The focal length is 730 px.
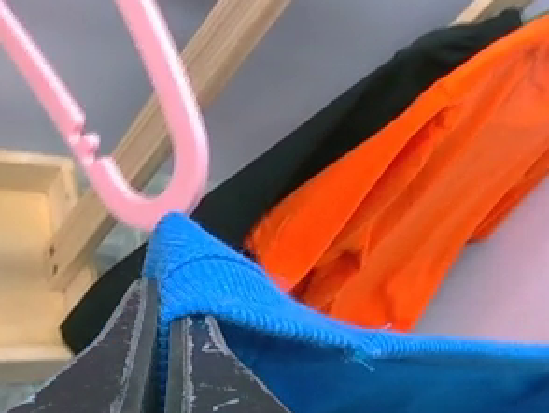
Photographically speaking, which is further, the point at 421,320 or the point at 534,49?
the point at 421,320

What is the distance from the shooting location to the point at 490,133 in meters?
0.646

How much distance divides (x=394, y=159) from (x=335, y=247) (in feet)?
0.355

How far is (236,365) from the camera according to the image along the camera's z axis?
10.0 cm

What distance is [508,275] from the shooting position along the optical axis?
91.8 cm

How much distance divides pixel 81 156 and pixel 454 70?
0.292 m

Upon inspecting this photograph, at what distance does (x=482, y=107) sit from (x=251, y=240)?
212mm

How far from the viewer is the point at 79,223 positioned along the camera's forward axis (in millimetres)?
690

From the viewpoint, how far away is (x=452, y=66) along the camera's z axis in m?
0.542

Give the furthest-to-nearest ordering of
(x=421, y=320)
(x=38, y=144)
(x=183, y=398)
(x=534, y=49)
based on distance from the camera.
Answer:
1. (x=421, y=320)
2. (x=38, y=144)
3. (x=534, y=49)
4. (x=183, y=398)

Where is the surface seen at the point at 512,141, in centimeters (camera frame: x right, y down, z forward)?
(21.8, -6.0, 69.7)

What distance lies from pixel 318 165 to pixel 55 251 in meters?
0.310

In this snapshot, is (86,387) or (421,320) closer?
(86,387)

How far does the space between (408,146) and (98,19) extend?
13.50 inches

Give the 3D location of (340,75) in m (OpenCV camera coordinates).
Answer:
(0.078, -0.157, 0.895)

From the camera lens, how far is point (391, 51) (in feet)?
2.907

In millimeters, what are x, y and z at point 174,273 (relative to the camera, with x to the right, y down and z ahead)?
(-19, 13, 140)

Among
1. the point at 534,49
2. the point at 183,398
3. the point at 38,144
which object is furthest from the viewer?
the point at 38,144

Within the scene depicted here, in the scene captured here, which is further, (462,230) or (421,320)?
(421,320)

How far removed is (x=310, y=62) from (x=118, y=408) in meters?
0.800

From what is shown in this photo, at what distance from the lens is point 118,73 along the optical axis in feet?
2.544

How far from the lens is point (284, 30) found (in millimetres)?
801

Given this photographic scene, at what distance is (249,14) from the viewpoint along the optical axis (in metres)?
0.501
